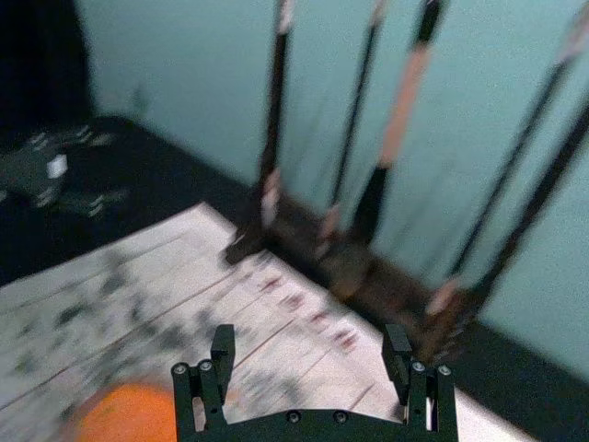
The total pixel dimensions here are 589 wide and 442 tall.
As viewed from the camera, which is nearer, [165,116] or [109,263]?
[109,263]

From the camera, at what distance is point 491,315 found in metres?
0.413

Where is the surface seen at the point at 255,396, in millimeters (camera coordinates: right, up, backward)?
(-32, -154, -317)

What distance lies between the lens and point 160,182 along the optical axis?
1.927 ft

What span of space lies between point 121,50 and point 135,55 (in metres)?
0.053

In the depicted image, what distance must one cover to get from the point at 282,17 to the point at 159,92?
48.7cm

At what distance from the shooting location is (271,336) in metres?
0.370

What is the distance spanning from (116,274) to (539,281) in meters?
0.458

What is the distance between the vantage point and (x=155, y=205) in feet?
1.751

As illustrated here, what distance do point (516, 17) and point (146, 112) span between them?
666 millimetres

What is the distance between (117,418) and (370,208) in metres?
0.256

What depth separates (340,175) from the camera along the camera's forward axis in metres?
0.319

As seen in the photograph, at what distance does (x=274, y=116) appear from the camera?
34.0 cm

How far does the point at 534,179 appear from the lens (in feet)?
1.113

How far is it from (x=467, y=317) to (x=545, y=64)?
0.222 meters

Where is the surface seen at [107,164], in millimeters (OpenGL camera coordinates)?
(-315, 97, -613)

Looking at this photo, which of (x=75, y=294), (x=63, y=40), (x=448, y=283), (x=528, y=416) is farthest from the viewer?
(x=63, y=40)

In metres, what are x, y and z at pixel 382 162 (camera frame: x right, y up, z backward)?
(0.068, 0.044, -0.271)

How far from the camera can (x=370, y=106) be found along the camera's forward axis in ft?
1.385

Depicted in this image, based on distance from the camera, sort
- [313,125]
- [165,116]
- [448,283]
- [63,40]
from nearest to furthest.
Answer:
[448,283] < [313,125] < [165,116] < [63,40]

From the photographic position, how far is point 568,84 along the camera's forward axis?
29.9 cm

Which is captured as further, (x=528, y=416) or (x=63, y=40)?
(x=63, y=40)
